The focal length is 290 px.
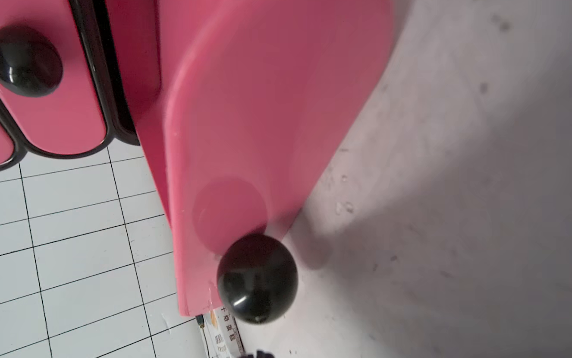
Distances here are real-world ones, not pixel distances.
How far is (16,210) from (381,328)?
2.284 ft

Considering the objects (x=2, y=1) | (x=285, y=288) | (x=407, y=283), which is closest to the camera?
(x=407, y=283)

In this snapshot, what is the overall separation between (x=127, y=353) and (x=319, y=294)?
56.4 centimetres

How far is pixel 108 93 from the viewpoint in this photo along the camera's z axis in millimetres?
190

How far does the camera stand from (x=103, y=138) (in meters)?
0.218

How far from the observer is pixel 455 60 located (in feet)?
0.189

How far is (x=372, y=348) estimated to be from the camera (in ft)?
0.316

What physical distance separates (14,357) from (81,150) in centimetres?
48.8

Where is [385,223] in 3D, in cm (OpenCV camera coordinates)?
(2.6, 1.2, 8.1)

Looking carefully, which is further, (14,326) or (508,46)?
(14,326)

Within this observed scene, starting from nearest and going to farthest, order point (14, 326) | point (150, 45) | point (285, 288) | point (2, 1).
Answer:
point (285, 288), point (2, 1), point (150, 45), point (14, 326)

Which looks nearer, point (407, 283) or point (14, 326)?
point (407, 283)

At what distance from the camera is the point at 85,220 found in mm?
555

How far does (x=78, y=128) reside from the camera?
0.651 feet

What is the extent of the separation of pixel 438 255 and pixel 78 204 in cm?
67.9

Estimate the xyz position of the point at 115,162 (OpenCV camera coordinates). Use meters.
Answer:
(-0.383, -0.034, 0.620)

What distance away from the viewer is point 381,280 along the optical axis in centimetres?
8.7

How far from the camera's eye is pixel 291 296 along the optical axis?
103 millimetres

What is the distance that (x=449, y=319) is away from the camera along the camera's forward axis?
0.069m

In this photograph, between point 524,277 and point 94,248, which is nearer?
point 524,277

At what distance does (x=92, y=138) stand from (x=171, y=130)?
0.669 feet

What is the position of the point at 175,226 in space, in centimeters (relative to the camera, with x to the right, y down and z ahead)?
(-3.1, 1.3, 7.8)

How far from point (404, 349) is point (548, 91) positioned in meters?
0.068
